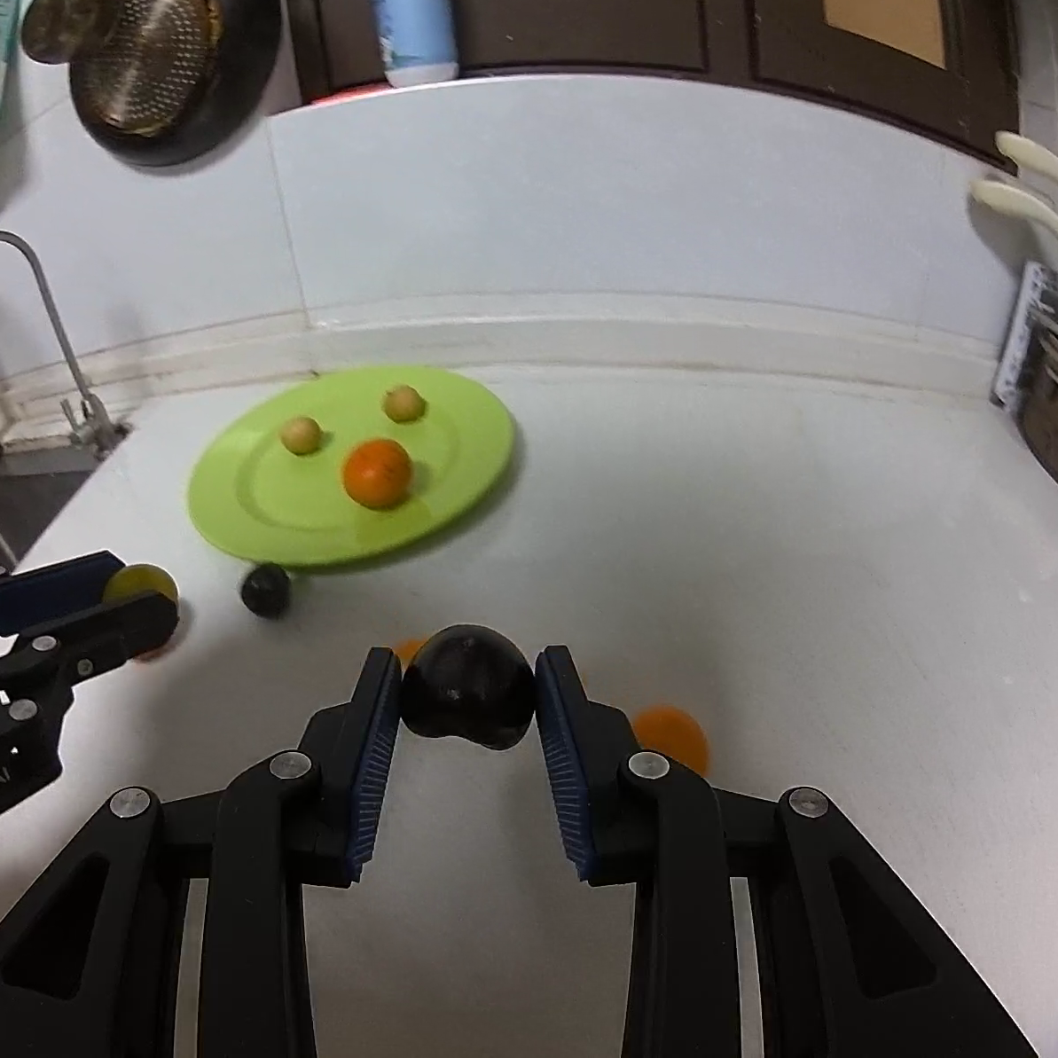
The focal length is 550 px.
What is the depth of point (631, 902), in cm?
14.8
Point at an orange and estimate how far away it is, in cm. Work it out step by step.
Pixel: (378, 471)
Edge pixels: (377, 439), (377, 509)
Size in pixels = 509 - 439 = 70 px
Physical size ≈ 4.0 cm
Distance from the camera = focal length × physical size / size in pixels = 550 × 4.0 / 70 = 31.4 cm
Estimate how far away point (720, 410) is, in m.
0.38
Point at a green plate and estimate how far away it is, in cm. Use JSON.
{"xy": [264, 503], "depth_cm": 33.2}
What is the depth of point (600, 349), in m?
0.43
